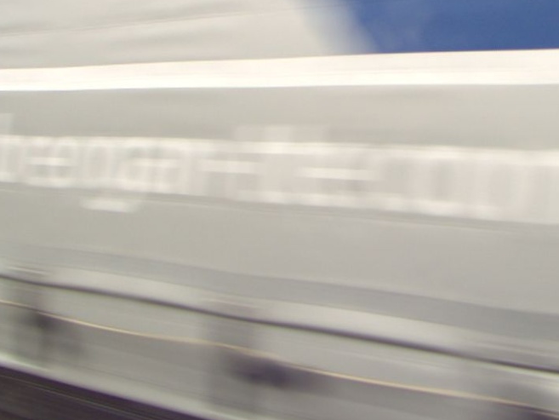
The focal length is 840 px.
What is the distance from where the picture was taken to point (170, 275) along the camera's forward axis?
6.68 ft

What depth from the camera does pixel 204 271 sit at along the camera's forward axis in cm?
202

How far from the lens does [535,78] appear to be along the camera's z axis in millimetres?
1665

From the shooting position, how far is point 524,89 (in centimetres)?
166

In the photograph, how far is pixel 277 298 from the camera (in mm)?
1848

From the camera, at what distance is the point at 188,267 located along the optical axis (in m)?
2.06

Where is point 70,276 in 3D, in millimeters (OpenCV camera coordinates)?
(-551, 174, 2306)

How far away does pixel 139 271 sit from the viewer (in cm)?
209

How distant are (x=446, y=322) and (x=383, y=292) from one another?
0.57ft

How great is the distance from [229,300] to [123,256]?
0.33 m

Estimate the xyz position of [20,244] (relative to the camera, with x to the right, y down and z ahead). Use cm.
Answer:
(-73, 10, 250)

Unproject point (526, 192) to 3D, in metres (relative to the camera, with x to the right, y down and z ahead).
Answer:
(0.48, -0.03, 1.61)

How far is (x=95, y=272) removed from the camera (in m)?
2.22

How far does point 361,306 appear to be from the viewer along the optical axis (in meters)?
1.68
